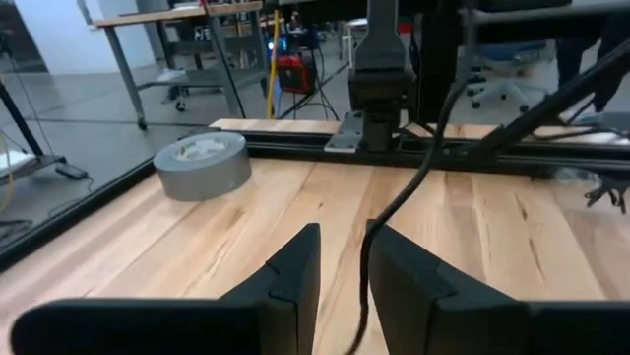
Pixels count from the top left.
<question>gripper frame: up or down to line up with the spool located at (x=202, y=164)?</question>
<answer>down</answer>
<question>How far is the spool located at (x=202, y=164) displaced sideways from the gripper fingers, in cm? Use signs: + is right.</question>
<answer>-16.9</answer>
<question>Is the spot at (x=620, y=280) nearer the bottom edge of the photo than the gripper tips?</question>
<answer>yes</answer>
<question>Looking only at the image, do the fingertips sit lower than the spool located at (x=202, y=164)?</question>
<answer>yes</answer>
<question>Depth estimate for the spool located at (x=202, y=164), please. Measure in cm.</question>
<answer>43.6</answer>
